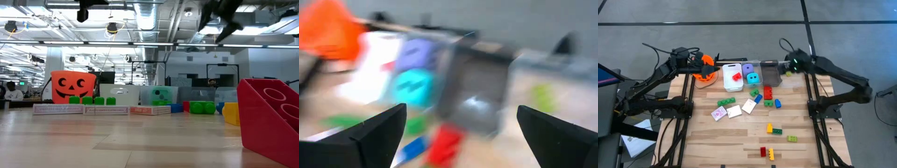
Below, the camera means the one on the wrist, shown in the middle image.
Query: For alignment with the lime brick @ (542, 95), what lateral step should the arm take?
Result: right 0.197 m
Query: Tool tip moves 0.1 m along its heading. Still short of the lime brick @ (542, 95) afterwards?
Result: yes
